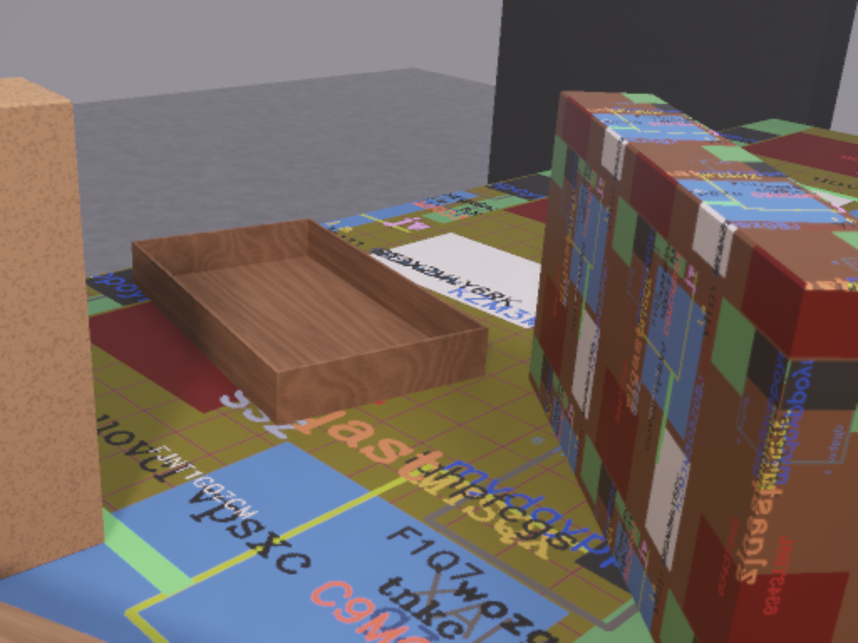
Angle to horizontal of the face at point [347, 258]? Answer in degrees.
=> 90 deg
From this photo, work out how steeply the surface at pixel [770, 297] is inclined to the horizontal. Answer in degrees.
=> 90 deg
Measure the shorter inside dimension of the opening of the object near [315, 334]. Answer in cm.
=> 8.4 cm
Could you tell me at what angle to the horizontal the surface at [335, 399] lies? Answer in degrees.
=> 90 deg
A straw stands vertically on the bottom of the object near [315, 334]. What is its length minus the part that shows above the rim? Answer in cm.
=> 1.8 cm
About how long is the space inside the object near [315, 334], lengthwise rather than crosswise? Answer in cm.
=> 14.2 cm
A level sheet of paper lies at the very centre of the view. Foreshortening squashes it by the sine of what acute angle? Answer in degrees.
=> 23 deg
